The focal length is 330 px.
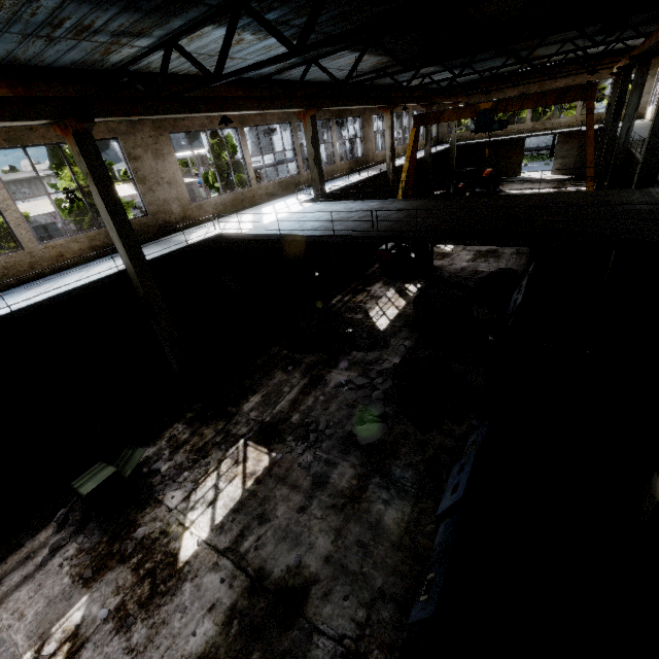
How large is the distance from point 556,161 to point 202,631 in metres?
43.9

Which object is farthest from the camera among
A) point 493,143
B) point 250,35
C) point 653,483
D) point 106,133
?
point 493,143

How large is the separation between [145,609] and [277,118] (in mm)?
19663

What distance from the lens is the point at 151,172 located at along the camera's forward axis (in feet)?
41.0

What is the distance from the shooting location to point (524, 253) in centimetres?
1703

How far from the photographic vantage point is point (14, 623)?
229 inches

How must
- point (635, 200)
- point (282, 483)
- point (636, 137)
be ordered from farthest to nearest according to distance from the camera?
point (636, 137) → point (635, 200) → point (282, 483)

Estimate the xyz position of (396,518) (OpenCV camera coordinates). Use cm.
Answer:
(132, 370, 645)

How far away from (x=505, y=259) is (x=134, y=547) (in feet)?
59.5

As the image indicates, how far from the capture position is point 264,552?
6.25 meters

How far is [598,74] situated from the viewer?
29250 mm

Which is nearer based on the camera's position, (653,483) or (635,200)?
(653,483)

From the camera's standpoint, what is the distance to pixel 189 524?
273 inches

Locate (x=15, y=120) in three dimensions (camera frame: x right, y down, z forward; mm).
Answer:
(-6750, -4489, 7094)

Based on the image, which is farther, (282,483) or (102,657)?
(282,483)

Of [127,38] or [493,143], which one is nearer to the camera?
[127,38]

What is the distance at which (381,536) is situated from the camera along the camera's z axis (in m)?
6.20

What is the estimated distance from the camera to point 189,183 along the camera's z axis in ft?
120

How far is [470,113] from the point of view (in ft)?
63.4

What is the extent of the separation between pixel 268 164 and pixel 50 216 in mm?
23642

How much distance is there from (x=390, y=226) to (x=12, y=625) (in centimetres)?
1180

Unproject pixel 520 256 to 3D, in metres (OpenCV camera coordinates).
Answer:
(9.72, -3.69, 16.77)

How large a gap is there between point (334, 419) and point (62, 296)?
26.3ft
